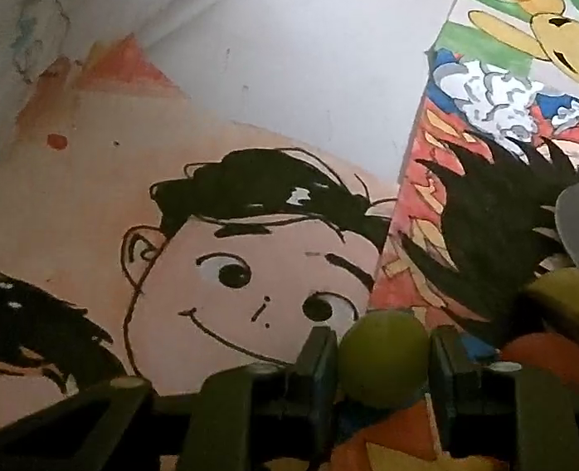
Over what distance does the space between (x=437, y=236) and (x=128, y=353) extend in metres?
0.12

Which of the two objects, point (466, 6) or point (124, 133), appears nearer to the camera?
point (124, 133)

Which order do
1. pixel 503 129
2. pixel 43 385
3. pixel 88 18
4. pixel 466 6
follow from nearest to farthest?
pixel 43 385 → pixel 88 18 → pixel 503 129 → pixel 466 6

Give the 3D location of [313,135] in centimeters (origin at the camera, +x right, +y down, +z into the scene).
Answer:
(1.0, -4.1, 25.3)

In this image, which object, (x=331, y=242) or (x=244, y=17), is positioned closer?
(x=331, y=242)

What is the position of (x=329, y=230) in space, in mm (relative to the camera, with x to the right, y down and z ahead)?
(14, -2, 218)

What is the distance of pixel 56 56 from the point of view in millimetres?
166

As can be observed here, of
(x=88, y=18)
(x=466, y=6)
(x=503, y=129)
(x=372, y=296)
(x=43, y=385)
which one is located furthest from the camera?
(x=466, y=6)

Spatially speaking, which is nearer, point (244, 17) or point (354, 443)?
point (354, 443)

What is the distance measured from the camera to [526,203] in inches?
10.13

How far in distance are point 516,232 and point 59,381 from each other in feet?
0.60

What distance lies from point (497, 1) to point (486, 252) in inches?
11.44

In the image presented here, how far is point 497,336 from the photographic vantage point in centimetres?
20.0

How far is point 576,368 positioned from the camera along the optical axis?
0.543ft

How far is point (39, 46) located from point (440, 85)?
0.724 ft

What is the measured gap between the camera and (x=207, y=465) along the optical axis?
7.7cm

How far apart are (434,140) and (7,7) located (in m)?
0.20

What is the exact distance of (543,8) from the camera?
0.45m

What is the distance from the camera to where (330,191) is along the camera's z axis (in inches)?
9.12

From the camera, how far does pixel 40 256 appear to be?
17.5 cm

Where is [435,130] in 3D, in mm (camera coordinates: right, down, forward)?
(67, -49, 277)

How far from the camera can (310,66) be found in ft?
0.95

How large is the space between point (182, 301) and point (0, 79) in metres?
0.08
